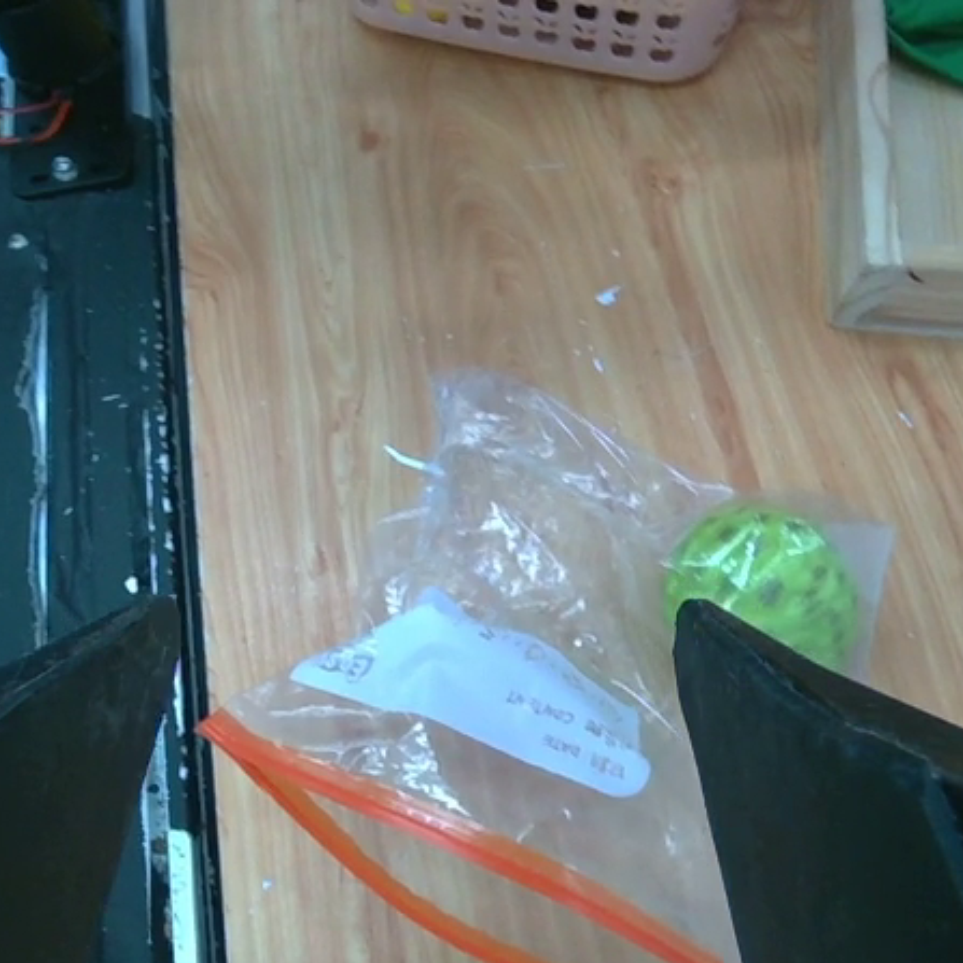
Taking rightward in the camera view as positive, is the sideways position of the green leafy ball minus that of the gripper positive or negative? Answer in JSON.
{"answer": "positive"}
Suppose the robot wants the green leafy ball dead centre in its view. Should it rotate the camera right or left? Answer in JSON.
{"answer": "right"}
